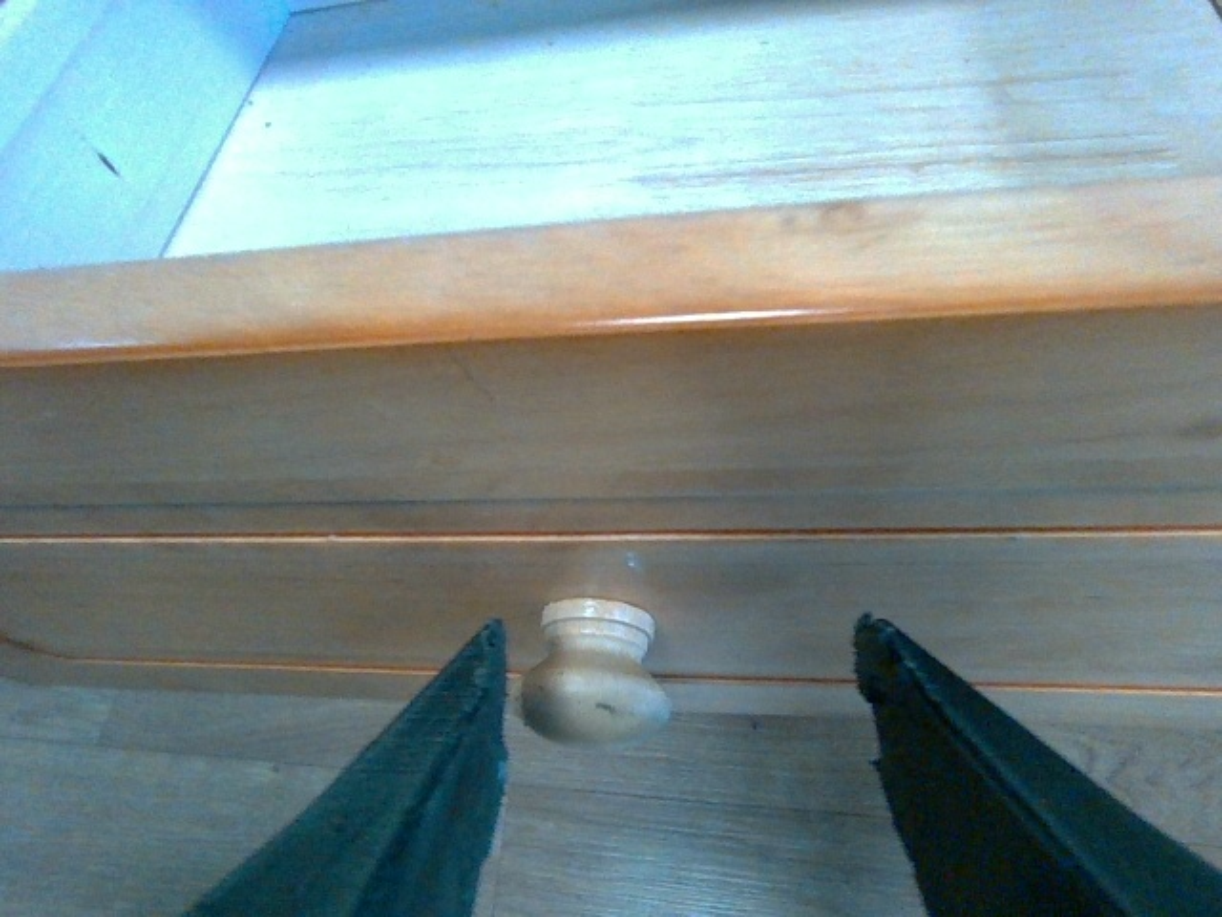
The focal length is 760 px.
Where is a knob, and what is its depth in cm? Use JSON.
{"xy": [594, 673], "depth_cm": 11.1}
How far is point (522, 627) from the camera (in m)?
0.13
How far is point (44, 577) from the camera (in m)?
0.13
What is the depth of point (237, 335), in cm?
7.1
